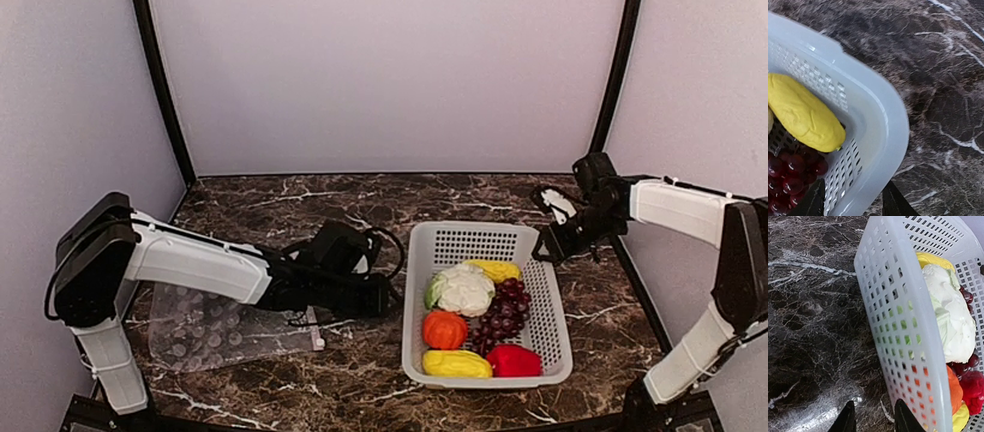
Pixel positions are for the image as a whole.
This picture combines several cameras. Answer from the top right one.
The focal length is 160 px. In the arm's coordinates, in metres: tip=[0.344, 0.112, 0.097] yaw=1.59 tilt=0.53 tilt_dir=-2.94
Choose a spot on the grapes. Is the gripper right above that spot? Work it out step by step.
Grapes: at (780, 175)
Where the gripper would land: (854, 186)
Error right in the picture ≈ -0.071 m
Error up in the picture ≈ -0.008 m, after correcting for the viewing angle (in raw pixels, the point is above the landing spot)
Picture right, in the arm's axes = (cos(yaw), sin(yaw)) = (cos(1.59), sin(1.59)) = (-0.019, 1.000)
Picture up, in the arm's axes = (-sin(yaw), cos(yaw)) = (-1.000, -0.019)
Move = error right × picture right + error up × picture up = -0.071 × (-0.019, 1.000) + (-0.008) × (-1.000, -0.019) = (0.009, -0.071) m
Goal = tip + move = (0.344, 0.112) + (0.009, -0.071) = (0.353, 0.041) m
Distance to move = √(0.009² + (-0.071)²) = 0.072 m
Lined up (within 0.02 m)? 0.072 ≥ 0.02, so no
